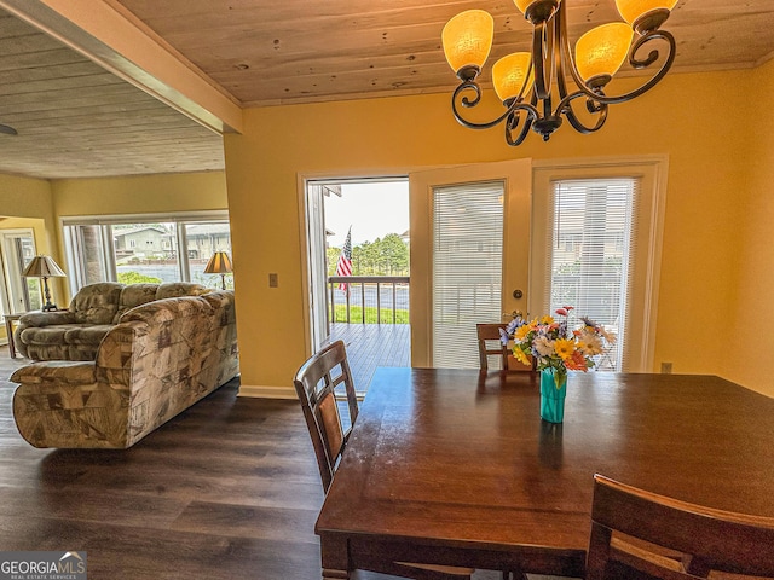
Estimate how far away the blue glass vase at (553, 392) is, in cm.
117.0
